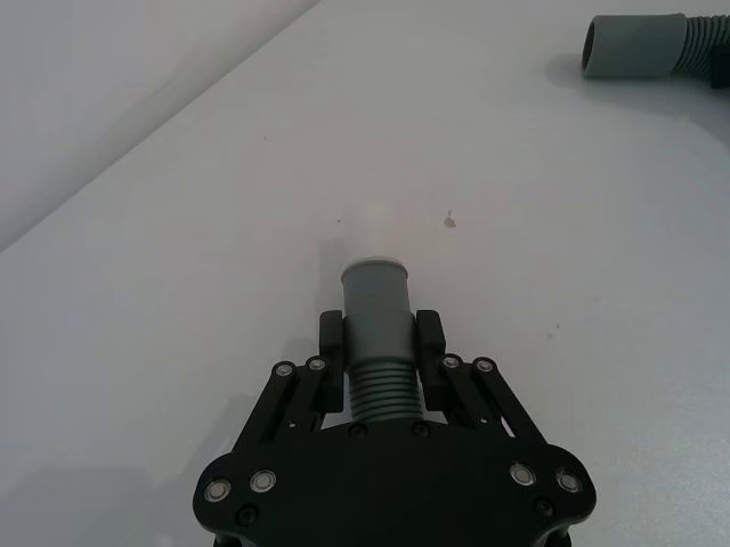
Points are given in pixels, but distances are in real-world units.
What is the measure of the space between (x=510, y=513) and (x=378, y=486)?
0.027m

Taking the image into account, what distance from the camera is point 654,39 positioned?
22.1 centimetres

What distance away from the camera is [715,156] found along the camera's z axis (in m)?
0.220

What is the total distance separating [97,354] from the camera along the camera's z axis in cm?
16.2

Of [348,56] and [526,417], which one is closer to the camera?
[526,417]

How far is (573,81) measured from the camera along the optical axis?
0.250 m

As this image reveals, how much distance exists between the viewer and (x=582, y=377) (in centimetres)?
16.1

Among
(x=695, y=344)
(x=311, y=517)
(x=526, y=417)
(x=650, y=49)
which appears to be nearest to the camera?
(x=311, y=517)

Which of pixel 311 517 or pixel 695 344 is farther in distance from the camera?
pixel 695 344

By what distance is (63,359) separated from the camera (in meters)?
0.161

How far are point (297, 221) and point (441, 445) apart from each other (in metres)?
0.121

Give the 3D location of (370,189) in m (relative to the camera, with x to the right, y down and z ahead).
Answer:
(0.003, -0.039, 0.206)

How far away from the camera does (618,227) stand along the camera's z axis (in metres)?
0.197

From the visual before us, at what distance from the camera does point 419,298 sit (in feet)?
0.580

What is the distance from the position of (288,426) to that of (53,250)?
13.7 centimetres

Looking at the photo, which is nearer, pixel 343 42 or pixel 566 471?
pixel 566 471

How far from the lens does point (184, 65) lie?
26.2cm

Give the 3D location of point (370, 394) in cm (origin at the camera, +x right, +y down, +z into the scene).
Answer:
(0.2, 3.9, 14.5)

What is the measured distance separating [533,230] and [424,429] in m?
0.118

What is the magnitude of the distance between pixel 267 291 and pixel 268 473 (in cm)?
8.9

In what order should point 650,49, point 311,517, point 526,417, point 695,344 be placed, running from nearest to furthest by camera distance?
point 311,517
point 526,417
point 695,344
point 650,49

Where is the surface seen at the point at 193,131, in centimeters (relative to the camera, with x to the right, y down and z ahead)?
(-8.6, -7.2, 22.5)

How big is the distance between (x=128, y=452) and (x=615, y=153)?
0.246 m
